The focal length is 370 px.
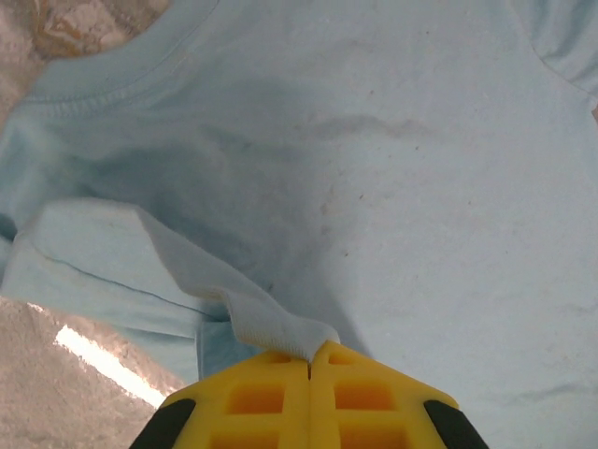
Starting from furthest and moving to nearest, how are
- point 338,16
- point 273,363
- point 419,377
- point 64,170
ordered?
point 419,377
point 338,16
point 64,170
point 273,363

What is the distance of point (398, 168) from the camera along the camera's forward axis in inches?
10.26

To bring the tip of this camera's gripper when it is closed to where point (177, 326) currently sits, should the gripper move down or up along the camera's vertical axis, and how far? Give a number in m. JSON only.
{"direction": "down", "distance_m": 0.025}

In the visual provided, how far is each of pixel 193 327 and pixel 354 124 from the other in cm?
16.3

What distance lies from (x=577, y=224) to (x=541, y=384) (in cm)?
16.9

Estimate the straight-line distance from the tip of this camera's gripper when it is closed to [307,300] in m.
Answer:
0.169

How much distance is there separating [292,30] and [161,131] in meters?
0.097

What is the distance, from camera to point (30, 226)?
0.602 feet

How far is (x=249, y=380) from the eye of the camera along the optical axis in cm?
7.1

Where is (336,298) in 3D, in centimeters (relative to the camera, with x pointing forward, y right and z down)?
(26.8, 2.4, 5.4)

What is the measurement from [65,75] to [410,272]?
0.254 metres

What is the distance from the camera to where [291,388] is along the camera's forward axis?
0.221ft

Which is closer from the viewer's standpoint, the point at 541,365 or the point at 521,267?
the point at 521,267

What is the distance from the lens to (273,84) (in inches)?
8.64

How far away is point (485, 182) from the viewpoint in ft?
0.950

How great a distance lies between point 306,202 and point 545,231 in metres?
0.230

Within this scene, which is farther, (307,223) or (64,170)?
(307,223)

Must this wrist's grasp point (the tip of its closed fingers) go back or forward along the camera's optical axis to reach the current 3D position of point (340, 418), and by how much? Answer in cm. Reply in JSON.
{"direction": "back", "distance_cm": 3.4}

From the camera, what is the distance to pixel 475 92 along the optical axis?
0.267 meters

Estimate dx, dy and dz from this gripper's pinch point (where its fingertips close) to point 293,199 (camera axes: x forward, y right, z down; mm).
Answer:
(147, -8, -52)

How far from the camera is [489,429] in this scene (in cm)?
36.2

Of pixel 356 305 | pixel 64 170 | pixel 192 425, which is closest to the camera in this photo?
pixel 192 425

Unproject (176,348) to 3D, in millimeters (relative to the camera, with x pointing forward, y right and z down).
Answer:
(228, -80, 77)

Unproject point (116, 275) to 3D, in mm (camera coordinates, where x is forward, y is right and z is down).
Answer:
(197, -101, 27)

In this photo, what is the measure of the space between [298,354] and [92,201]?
152 mm

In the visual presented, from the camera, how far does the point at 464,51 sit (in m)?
0.257

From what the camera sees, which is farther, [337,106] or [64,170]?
[337,106]
